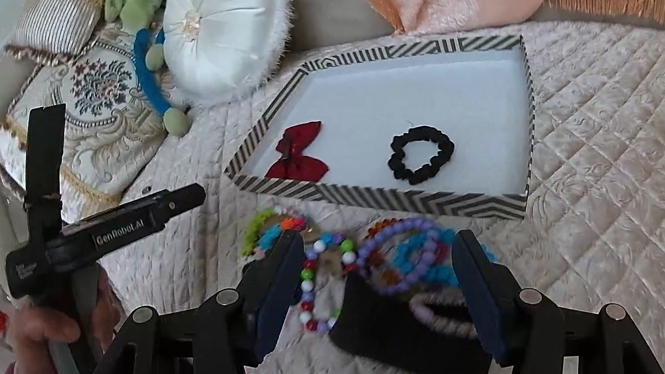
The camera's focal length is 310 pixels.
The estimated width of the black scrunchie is 6 cm.
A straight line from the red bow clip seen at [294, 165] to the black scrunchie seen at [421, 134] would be 14 cm long.
